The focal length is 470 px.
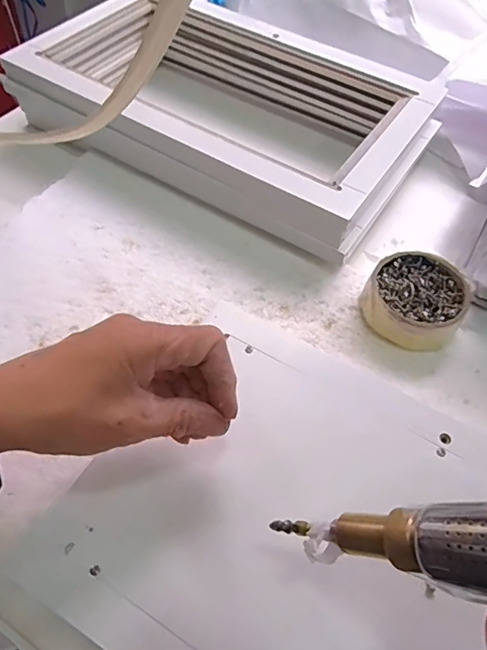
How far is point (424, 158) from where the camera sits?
596mm

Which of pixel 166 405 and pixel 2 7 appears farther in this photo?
pixel 2 7

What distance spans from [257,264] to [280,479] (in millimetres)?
220

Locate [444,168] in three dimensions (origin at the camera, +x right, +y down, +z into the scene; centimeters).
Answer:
(24.6, -19.1, 59.2)

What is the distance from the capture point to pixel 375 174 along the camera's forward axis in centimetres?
44.8

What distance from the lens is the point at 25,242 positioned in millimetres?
452

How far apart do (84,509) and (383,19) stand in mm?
655

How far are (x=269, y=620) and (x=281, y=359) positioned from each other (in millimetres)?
189

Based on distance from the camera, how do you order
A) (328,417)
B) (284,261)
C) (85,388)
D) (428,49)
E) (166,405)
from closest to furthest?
(85,388) → (166,405) → (328,417) → (284,261) → (428,49)

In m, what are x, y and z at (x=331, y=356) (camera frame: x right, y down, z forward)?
(0.076, 0.027, 0.408)

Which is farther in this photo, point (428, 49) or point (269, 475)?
point (428, 49)

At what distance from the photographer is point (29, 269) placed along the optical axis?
0.437m

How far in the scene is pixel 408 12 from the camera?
611 millimetres

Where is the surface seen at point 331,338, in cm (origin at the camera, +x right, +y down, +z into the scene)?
(7.7, 1.2, 42.0)

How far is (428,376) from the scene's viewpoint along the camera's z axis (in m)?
0.408

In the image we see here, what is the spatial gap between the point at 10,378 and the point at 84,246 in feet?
0.823

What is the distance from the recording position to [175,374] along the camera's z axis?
0.970ft

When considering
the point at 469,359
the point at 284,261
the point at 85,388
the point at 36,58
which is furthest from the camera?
the point at 36,58

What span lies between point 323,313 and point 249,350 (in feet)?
0.288

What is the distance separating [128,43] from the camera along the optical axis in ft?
2.038

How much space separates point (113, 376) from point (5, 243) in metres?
0.283

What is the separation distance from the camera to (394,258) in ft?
1.426

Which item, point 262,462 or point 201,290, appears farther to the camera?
point 201,290
